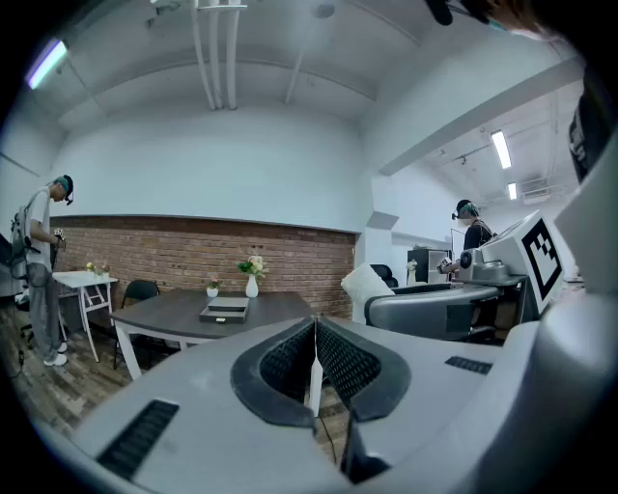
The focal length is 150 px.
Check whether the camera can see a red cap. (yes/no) no
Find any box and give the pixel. (226, 311)
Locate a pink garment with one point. not in view
